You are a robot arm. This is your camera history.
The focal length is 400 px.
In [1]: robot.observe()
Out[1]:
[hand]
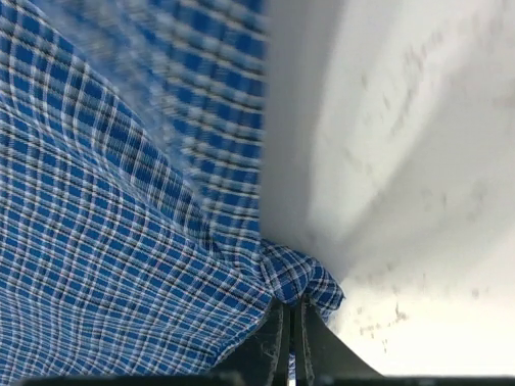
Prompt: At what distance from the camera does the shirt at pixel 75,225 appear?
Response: 151 millimetres

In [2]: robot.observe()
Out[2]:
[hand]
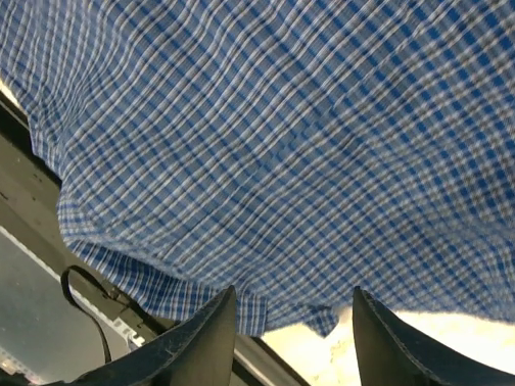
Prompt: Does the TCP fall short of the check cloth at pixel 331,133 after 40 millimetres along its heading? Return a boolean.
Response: true

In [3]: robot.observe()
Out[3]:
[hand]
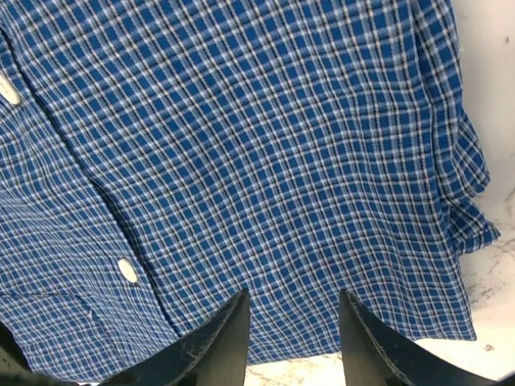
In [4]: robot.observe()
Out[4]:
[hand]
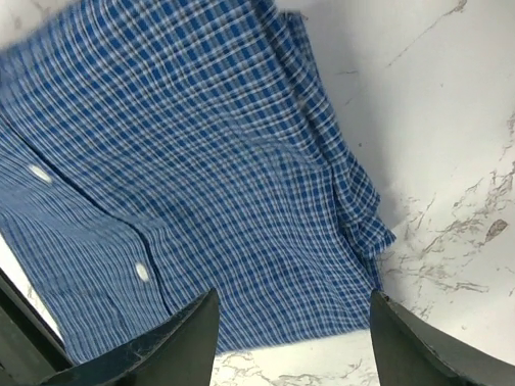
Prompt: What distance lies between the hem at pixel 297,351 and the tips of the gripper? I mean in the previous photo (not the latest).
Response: 83 millimetres

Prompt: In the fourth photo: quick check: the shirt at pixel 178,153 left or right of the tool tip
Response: left

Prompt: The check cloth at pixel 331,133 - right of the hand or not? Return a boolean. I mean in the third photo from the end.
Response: true

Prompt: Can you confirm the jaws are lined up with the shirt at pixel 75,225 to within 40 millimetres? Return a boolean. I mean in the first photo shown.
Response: false

